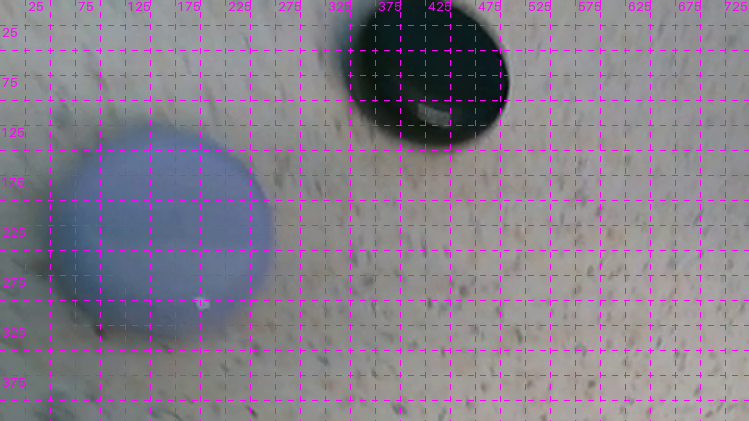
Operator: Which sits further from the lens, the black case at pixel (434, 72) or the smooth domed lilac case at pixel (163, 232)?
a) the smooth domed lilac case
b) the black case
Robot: b
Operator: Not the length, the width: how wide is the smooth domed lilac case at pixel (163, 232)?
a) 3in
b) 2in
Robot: b
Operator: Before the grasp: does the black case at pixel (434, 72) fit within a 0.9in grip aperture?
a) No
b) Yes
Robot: a
